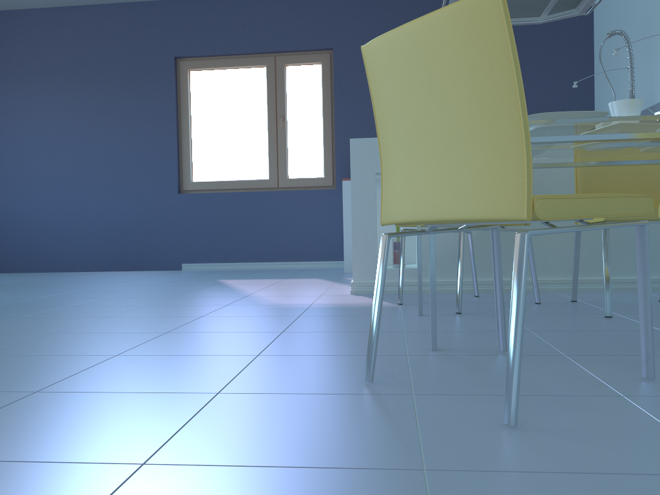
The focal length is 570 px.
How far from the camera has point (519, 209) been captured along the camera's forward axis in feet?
3.07

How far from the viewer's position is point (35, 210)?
215 inches

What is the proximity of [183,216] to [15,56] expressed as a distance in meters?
2.24

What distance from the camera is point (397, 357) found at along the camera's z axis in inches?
56.8

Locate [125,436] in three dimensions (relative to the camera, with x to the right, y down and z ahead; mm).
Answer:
(-327, 301, 914)

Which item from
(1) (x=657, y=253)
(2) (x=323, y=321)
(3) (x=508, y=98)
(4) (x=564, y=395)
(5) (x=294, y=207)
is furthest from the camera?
(5) (x=294, y=207)

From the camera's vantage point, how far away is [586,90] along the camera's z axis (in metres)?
4.91

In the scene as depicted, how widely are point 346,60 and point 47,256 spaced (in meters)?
3.36

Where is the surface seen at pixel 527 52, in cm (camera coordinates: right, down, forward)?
(171, -169, 495)

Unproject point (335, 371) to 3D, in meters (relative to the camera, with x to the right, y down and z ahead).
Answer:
(0.01, 0.28, 1.31)

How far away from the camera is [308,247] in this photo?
17.0 feet

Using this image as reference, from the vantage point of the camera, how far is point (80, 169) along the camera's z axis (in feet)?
17.7

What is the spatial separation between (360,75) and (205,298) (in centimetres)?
299

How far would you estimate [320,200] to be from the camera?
517cm

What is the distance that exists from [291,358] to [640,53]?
379 cm

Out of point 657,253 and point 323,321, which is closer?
point 323,321

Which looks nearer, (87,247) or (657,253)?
(657,253)

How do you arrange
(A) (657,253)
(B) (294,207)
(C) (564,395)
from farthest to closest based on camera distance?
(B) (294,207)
(A) (657,253)
(C) (564,395)

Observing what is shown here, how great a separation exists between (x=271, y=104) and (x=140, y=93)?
1233 millimetres

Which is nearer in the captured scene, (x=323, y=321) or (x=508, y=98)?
(x=508, y=98)

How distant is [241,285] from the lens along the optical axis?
3.62m

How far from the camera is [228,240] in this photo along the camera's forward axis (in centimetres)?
527

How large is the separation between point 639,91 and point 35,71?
519 centimetres
